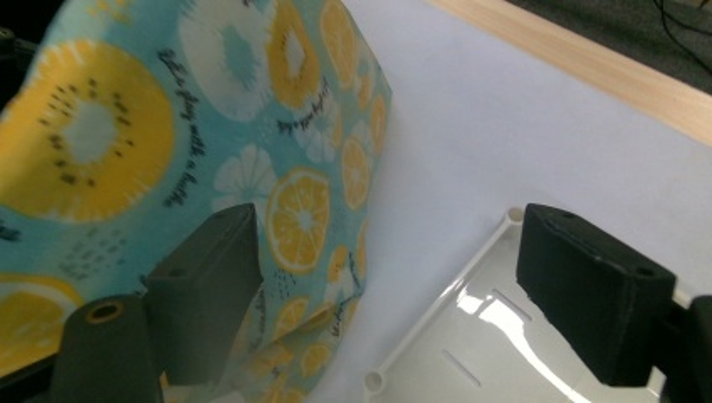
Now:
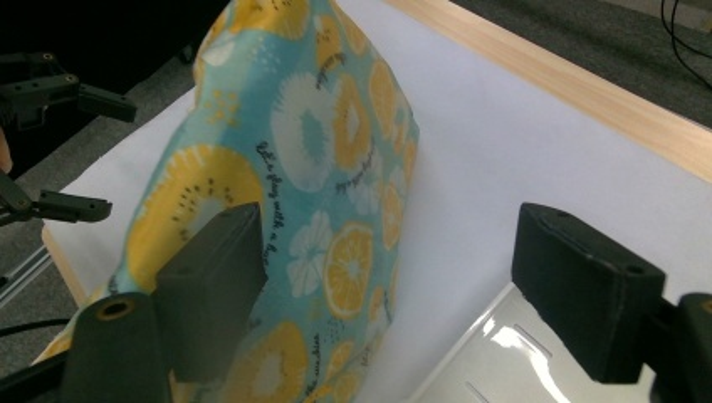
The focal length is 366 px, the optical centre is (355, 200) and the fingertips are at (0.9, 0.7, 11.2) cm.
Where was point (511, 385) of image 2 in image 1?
[489, 351]
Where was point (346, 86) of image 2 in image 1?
[284, 10]
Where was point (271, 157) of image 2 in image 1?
[181, 70]
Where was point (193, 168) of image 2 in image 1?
[70, 66]
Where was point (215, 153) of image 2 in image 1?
[99, 51]
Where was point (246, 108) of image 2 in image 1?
[140, 4]
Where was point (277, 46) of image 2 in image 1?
out of view
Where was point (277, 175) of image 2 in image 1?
[192, 93]
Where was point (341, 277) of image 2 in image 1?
[291, 228]
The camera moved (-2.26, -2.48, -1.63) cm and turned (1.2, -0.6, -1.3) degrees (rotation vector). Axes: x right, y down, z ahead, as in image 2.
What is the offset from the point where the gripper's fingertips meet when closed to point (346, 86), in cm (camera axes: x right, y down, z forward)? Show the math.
Same point in image 1: (284, 10)
Lens distortion: small
Without the rotation = (284, 10) rotated by (-1.2, 0.6, 1.3) degrees = (293, 18)
Parallax in y = 18 - 86 = -68 px
Pixels from centre = 18 - 200 = -182 px
Depth = (focal length × move down - pixels from centre × move ahead) / parallax = (366 × (-2.48) - (-182) × (-1.63)) / (-68) = (-907.68 - 296.66) / (-68) = -1204.34 / (-68) = 17.7 cm
Right of the camera = (x - centre x) × depth / focal length = (346 - 355) × 17.7 / 366 = -0.4 cm
Down from the camera = (y - centre y) × depth / focal length = (86 - 200) × 17.7 / 366 = -5.5 cm
From the fingertips = (right, down, depth) - fingertips = (-0.4, -5.5, 17.7) - (0.9, 0.7, 11.2) = (-1.3, -6.2, 6.5) cm
Between the fingers? no
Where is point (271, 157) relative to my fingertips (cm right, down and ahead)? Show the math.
Same point in image 1: (181, 70)
Lens distortion: small
Without the rotation = (181, 70) rotated by (-1.2, 0.6, 1.3) degrees = (190, 75)
Parallax in y = 75 - 157 = -82 px
Pixels from centre = 75 - 200 = -125 px
Depth = (focal length × move down - pixels from centre × move ahead) / parallax = (366 × (-2.48) - (-125) × (-1.63)) / (-82) = (-907.68 - 203.75) / (-82) = -1111.43 / (-82) = 13.6 cm
Right of the camera = (x - centre x) × depth / focal length = (271 - 355) × 13.6 / 366 = -3.1 cm
Down from the camera = (y - centre y) × depth / focal length = (157 - 200) × 13.6 / 366 = -1.6 cm
From the fingertips = (right, down, depth) - fingertips = (-3.1, -1.6, 13.6) - (0.9, 0.7, 11.2) = (-4.0, -2.3, 2.4) cm
Between the fingers? no
